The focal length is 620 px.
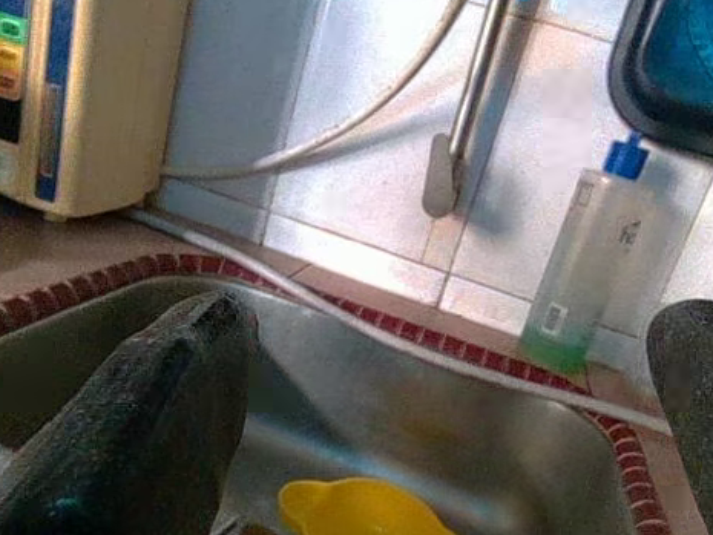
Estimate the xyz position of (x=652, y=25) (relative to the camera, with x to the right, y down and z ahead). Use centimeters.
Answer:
(23.2, -19.0, 47.0)

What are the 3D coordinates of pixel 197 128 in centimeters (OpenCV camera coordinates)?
(-15.9, -14.0, 63.2)

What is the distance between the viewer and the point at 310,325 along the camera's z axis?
21.54 inches

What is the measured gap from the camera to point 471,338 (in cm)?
56.0

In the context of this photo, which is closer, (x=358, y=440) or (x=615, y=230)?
(x=615, y=230)

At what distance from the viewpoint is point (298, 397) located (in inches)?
22.25

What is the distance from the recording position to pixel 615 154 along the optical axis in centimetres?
49.6

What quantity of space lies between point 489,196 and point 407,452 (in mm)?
248

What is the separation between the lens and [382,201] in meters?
0.602

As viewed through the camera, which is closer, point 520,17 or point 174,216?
point 520,17

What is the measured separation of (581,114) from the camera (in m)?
0.539

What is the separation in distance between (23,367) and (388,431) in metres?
0.294

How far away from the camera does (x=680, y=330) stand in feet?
0.303

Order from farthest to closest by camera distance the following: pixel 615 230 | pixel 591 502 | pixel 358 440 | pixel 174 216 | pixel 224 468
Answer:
1. pixel 174 216
2. pixel 358 440
3. pixel 615 230
4. pixel 591 502
5. pixel 224 468

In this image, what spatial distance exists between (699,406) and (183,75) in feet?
2.036

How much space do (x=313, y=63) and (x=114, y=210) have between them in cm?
23.4

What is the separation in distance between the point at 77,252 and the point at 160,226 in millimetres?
108

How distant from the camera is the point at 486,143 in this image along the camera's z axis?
0.564 m

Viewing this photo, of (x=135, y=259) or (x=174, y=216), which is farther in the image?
(x=174, y=216)

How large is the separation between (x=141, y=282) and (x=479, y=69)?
333 millimetres

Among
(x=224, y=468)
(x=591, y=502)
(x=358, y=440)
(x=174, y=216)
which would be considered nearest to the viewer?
(x=224, y=468)

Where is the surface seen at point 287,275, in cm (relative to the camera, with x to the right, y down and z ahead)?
(-6.4, 0.7, 58.3)

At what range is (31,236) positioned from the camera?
49.6 cm
